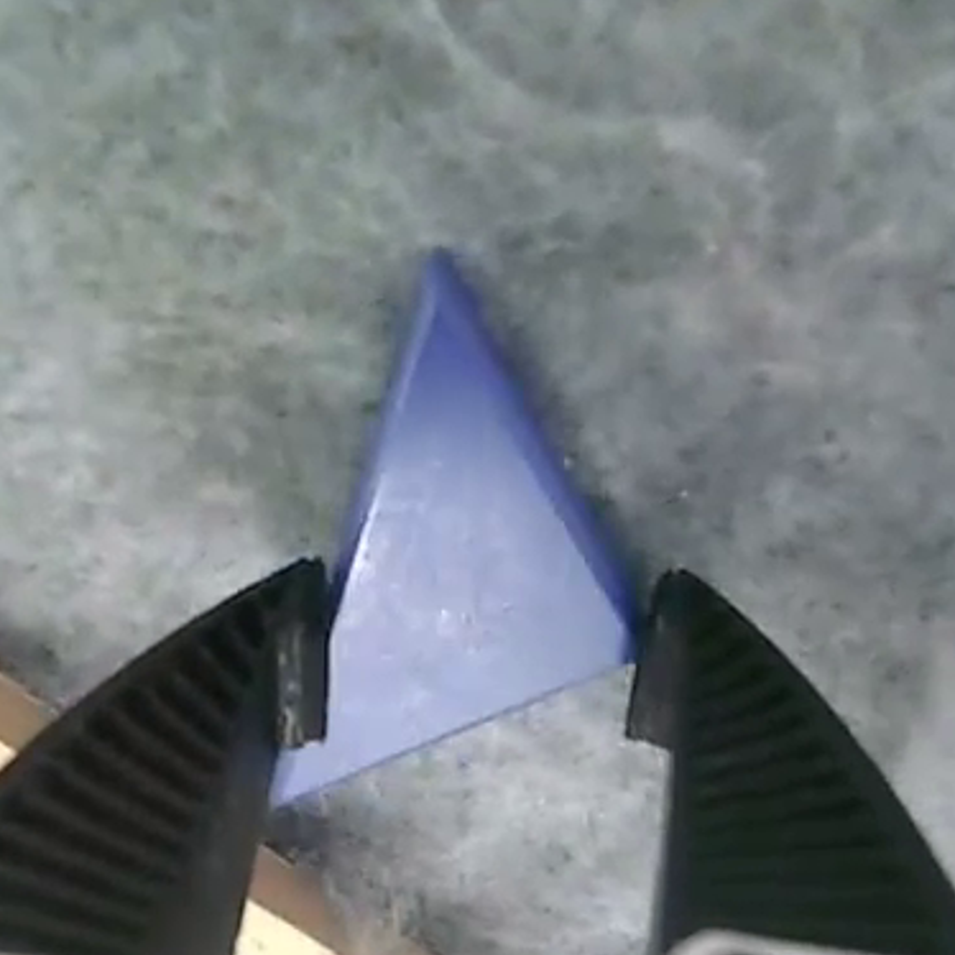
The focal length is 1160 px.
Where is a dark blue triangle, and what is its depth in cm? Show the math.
Pixel: (483, 588)
Endpoints: (350, 525), (633, 605)
Span in the image = sqrt((633 - 350)^2 + (605 - 525)^2) = 294 px
Actual span ≈ 3.0 cm
Depth = focal length * actual span / span in the image = 1160 * 3.0 / 294 = 11.8 cm
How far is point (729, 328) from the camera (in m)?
0.112
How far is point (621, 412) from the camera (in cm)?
11.6
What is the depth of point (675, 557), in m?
0.123
